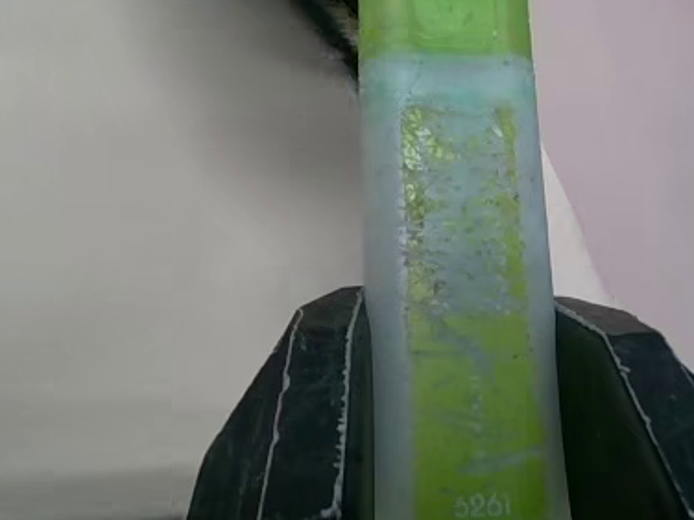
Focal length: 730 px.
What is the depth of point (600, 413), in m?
0.075
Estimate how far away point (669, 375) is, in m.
0.073
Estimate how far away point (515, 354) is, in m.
0.087
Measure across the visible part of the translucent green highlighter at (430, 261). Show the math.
Real size ≈ 2.3 cm
Edge pixels: (366, 263), (549, 258)
Size in pixels = √((549 − 366)² + (263 − 258)²) = 183 px
